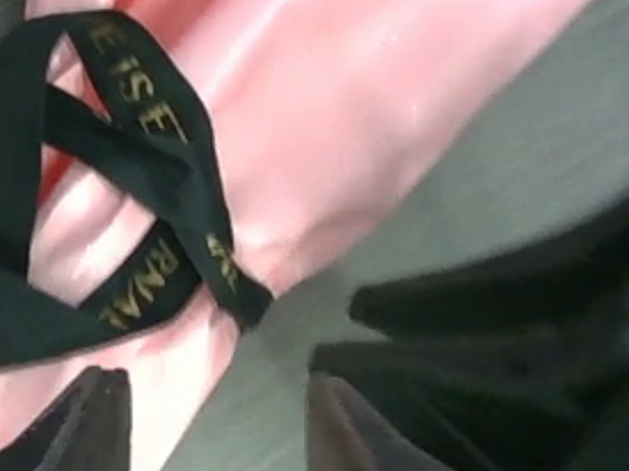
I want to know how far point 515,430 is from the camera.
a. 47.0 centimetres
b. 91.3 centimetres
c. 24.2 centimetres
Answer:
c
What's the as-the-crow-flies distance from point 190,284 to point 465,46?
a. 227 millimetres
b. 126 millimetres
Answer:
b
